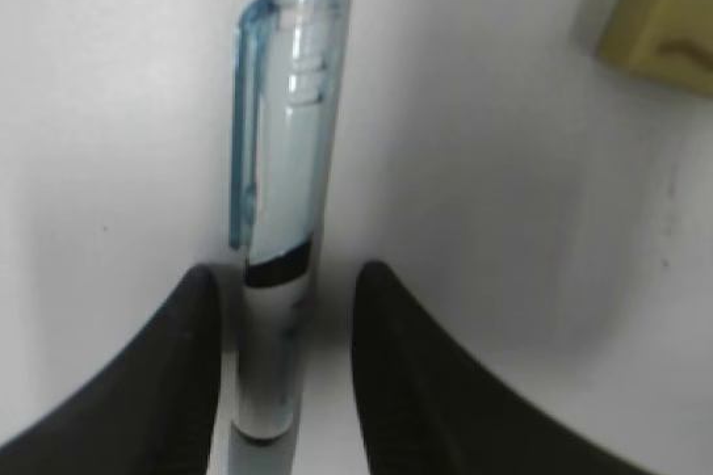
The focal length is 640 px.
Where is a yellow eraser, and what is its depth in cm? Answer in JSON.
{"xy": [658, 32], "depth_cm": 8.6}
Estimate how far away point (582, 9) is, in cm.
9.4
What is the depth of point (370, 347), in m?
0.102
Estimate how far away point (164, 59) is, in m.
0.098
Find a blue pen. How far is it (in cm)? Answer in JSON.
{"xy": [290, 32], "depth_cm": 8.9}
